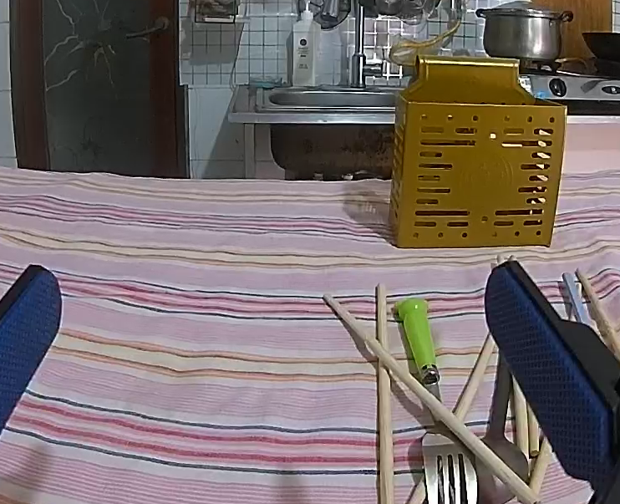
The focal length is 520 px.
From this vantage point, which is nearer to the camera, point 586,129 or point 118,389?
point 118,389

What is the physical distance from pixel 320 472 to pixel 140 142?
65.60 inches

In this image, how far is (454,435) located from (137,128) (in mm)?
1677

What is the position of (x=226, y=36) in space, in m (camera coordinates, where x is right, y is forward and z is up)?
(-0.273, 1.562, 0.697)

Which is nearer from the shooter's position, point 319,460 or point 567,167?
point 319,460

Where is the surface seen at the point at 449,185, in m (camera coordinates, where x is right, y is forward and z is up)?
(0.122, 0.438, 0.054)

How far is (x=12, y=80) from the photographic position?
155.3 centimetres

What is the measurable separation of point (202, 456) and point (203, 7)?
1456 millimetres

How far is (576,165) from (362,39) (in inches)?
30.33

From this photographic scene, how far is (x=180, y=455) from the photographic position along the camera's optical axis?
0.735ft

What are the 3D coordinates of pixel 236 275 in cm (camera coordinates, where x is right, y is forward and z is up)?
(-5.6, 39.6, -1.9)

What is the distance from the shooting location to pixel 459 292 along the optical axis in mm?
375

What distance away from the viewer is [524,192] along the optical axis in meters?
0.439

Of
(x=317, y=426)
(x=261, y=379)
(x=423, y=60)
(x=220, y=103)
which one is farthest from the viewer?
(x=220, y=103)

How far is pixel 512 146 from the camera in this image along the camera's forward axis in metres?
0.422

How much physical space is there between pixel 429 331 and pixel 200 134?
1.513m

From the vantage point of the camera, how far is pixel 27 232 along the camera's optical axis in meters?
0.422

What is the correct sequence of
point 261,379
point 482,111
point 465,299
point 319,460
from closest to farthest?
point 319,460
point 261,379
point 465,299
point 482,111

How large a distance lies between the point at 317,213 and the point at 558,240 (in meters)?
0.242

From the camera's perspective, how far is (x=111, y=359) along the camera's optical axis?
0.933 ft

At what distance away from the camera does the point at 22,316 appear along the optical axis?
0.089 metres

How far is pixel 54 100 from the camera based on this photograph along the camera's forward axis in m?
1.618

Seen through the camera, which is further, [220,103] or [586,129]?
[220,103]
